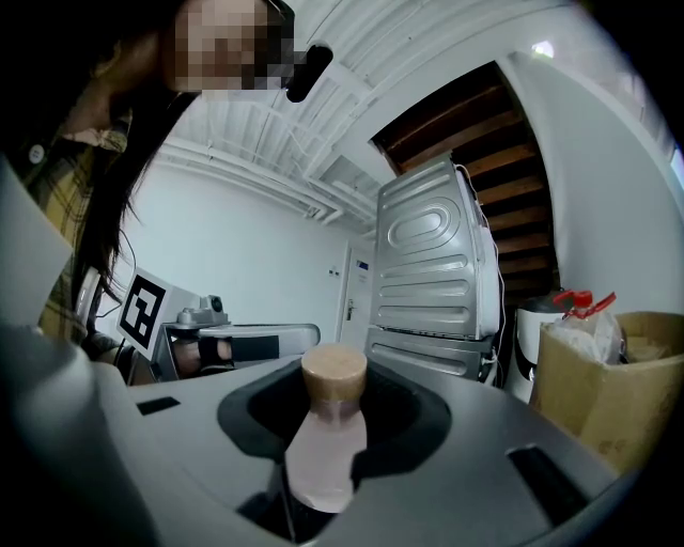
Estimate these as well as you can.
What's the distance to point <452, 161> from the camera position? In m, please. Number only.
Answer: 0.563
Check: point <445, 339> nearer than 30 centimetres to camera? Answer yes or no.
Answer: No.
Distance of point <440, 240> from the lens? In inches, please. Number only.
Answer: 22.2
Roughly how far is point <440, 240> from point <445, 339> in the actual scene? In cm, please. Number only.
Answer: 36.7
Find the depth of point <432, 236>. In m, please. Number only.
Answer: 0.596
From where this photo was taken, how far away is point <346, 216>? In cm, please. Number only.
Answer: 255.9
